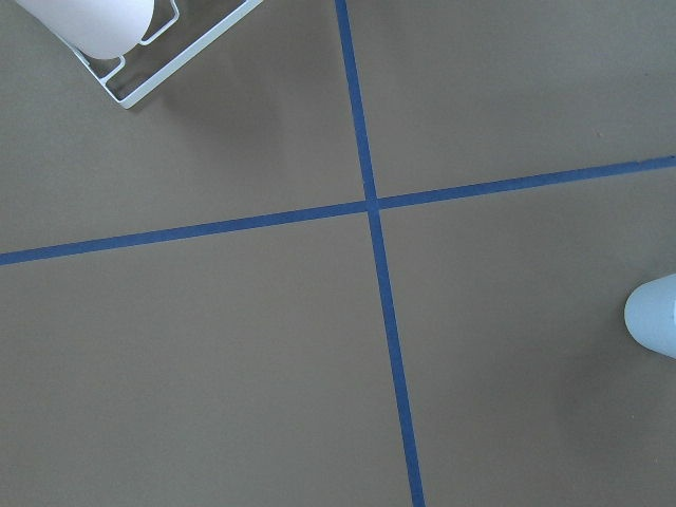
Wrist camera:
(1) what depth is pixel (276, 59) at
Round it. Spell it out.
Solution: forty-four centimetres
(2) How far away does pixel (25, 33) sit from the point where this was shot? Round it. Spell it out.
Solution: forty-five centimetres
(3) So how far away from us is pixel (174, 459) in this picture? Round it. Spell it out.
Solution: forty-one centimetres
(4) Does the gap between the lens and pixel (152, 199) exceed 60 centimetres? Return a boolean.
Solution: false
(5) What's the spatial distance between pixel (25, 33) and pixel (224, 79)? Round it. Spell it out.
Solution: nineteen centimetres
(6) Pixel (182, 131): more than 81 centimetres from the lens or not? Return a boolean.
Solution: false
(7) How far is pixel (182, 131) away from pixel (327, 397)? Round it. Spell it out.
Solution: twenty-six centimetres
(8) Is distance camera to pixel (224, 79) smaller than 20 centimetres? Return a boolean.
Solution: false
